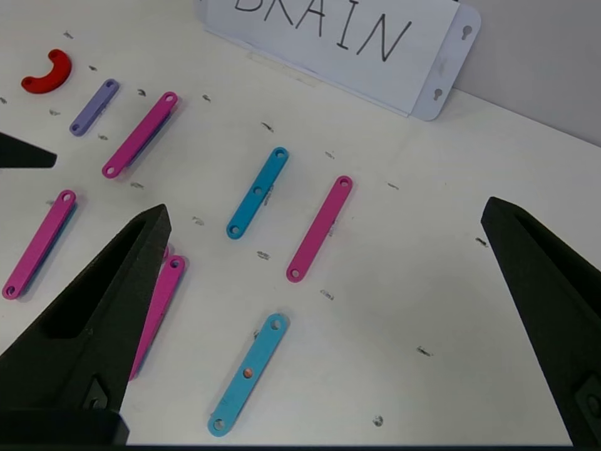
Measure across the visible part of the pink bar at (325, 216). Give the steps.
Real size ≈ 13.1 cm
Edge pixels: (290, 281), (348, 176)
Apparent size = sqrt((348 - 290)^2 + (281 - 176)^2) = 120 px
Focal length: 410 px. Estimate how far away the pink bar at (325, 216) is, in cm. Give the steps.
Depth = focal length * real size / apparent size = 410 * 13.1 / 120 = 44.8 cm
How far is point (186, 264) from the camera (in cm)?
42.6
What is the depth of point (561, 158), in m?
0.44
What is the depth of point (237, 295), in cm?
41.1
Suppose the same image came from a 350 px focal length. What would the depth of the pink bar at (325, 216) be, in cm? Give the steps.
Depth = focal length * real size / apparent size = 350 * 13.1 / 120 = 38.2 cm
